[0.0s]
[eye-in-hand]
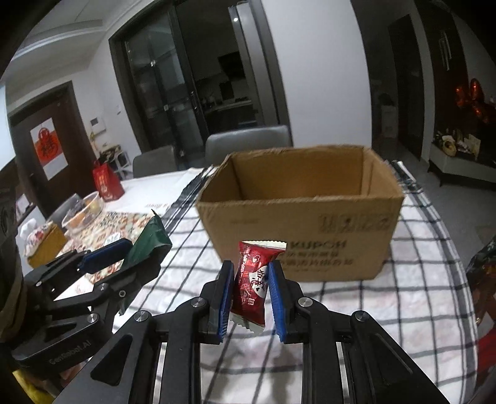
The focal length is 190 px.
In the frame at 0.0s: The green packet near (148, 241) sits 136 mm from the camera.
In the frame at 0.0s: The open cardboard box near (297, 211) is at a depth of 184 mm.
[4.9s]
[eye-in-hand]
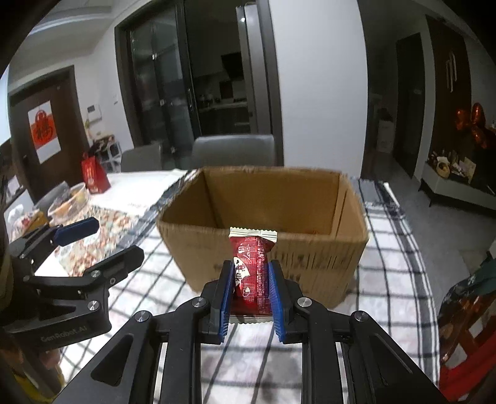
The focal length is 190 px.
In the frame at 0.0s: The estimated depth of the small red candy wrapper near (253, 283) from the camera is 116 mm.
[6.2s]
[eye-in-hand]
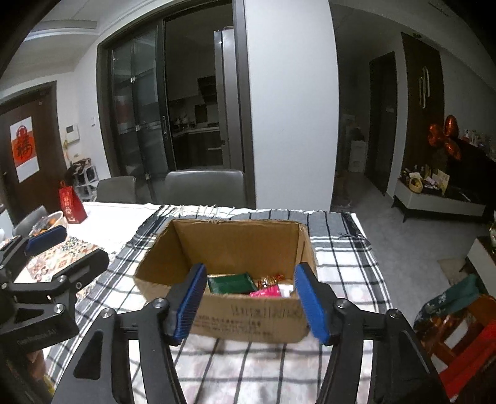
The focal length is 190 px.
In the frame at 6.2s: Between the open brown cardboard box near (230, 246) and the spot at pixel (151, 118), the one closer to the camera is the open brown cardboard box near (230, 246).
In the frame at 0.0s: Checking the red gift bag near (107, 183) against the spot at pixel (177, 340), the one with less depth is the spot at pixel (177, 340).
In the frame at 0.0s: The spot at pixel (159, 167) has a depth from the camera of 866 mm.
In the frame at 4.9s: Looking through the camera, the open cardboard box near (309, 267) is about 186 mm away.
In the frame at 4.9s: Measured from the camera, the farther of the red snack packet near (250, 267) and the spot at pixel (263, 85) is the spot at pixel (263, 85).
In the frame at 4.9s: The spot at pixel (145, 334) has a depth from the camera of 57 mm.
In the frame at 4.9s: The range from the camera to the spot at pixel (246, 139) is 682 mm.
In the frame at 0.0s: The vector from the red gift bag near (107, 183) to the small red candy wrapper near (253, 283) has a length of 934 mm.
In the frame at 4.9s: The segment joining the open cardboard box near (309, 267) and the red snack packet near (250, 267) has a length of 96 mm.
